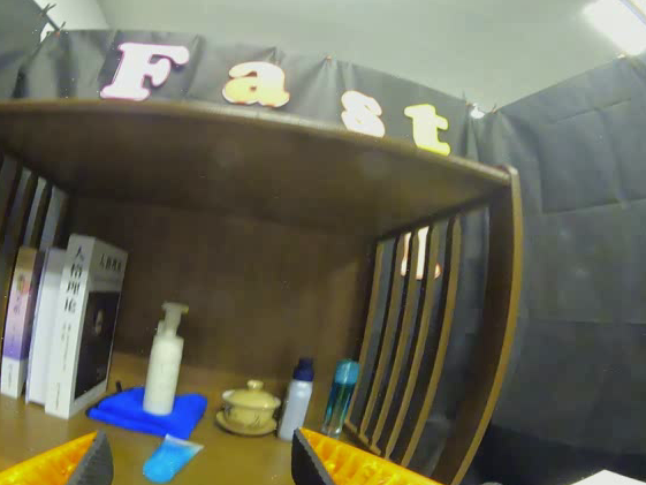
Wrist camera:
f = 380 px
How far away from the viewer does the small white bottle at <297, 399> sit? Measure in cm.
That's 47.6cm.
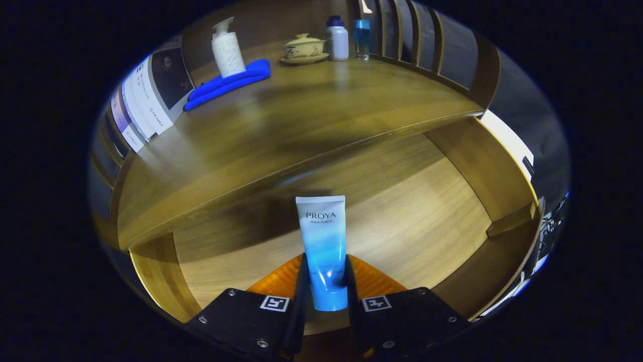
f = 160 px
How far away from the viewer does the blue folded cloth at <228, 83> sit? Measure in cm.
That's 14.9cm.
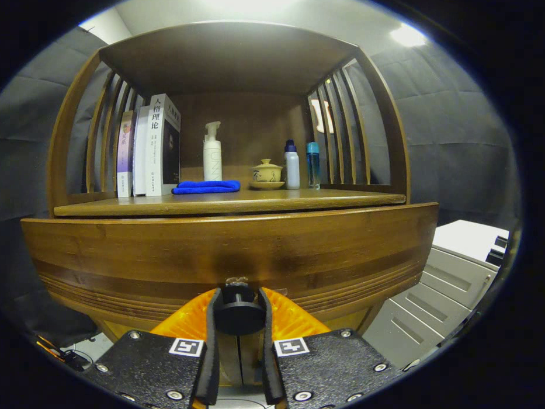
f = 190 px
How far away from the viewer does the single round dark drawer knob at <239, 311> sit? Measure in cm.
That's 11.1cm.
